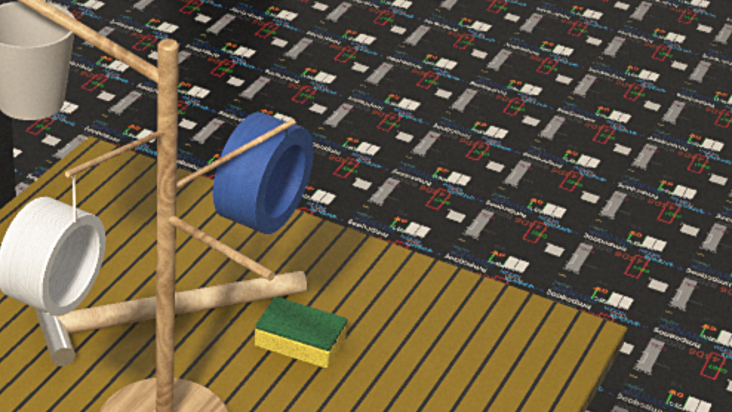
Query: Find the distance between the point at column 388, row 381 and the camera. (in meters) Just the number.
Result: 1.74
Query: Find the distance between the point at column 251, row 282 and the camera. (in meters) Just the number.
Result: 1.82
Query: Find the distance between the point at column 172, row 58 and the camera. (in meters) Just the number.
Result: 1.37
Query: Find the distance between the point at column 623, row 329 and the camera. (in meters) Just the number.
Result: 1.85
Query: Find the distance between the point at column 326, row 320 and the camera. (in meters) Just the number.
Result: 1.77
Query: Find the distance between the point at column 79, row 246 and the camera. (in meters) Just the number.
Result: 1.40
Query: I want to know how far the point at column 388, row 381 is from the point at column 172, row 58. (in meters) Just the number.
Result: 0.53
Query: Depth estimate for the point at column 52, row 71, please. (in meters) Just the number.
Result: 1.38
